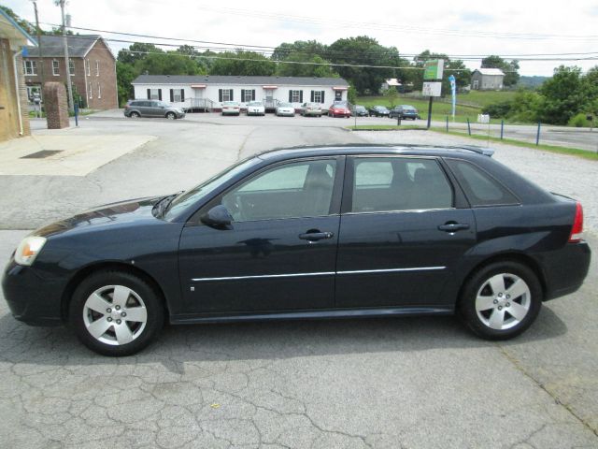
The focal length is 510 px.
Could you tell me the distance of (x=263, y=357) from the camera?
3.96 meters

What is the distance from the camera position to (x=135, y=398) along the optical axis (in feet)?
11.1

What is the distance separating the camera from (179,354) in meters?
3.99

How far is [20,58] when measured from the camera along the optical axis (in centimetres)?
2045

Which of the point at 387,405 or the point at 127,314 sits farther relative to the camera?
the point at 127,314

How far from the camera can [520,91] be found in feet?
245

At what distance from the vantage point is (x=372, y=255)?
4051 mm

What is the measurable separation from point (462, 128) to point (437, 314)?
37.2 meters

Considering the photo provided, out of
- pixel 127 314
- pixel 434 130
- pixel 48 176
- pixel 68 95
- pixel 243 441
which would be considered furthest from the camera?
pixel 68 95

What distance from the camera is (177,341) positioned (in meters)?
4.23

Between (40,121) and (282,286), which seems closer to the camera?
(282,286)

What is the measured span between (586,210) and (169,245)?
8.44 meters

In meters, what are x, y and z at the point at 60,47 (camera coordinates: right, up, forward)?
(-28.37, 21.04, 61.16)

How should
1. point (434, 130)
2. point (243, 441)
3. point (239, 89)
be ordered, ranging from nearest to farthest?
point (243, 441)
point (434, 130)
point (239, 89)

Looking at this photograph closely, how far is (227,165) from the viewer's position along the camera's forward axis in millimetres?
14875

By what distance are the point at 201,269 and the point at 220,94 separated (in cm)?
6392

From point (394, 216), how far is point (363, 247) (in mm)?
374

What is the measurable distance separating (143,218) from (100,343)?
102cm

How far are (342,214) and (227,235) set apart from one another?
918 millimetres

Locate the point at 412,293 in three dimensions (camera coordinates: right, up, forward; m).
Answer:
(0.92, -0.56, 4.18)

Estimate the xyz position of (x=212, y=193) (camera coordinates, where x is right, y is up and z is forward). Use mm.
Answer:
(-690, 250, 4105)

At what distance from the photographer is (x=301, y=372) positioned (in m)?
3.73

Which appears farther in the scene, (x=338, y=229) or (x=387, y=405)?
(x=338, y=229)
